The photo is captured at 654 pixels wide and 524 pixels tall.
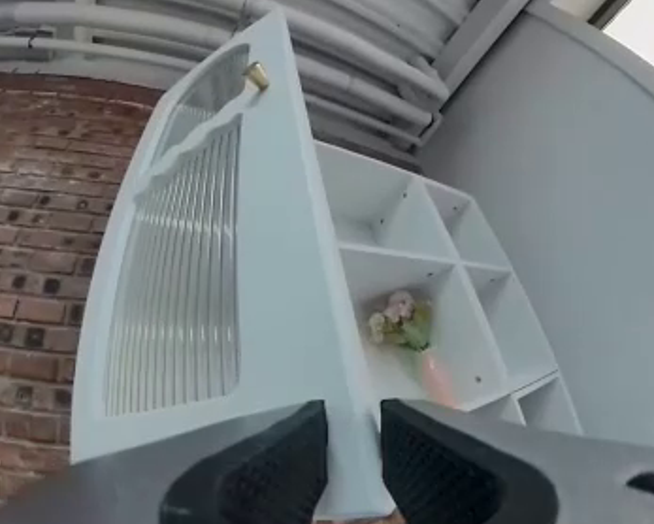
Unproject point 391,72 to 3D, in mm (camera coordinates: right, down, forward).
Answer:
(271, -839, 1099)

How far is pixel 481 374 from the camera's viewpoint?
54.6 cm

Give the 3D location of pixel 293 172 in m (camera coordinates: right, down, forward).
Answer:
(-0.020, -0.053, 0.164)

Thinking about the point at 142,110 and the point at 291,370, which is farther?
the point at 142,110

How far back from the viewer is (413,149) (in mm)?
1702

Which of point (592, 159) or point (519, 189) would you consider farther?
point (519, 189)

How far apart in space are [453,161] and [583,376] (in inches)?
47.81

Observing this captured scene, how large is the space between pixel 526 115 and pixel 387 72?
669mm

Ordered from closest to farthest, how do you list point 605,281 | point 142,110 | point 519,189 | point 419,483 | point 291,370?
point 419,483
point 291,370
point 605,281
point 142,110
point 519,189

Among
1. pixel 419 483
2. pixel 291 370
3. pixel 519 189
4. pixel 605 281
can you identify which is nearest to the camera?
pixel 419 483

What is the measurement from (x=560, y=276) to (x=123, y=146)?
1620 millimetres

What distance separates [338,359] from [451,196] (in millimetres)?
935

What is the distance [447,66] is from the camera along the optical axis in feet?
4.38

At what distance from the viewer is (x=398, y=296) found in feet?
2.31

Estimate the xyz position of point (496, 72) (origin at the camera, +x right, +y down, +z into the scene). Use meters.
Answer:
(0.863, -0.995, 1.168)

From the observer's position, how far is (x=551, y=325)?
90.5cm

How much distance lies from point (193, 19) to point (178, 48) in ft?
0.48

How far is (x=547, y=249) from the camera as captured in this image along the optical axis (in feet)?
3.11

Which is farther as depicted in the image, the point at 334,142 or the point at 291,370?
the point at 334,142

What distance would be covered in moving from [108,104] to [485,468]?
1.34 metres

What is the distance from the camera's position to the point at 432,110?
1361 mm

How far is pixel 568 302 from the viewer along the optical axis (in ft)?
2.80

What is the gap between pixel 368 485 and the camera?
0.10 metres
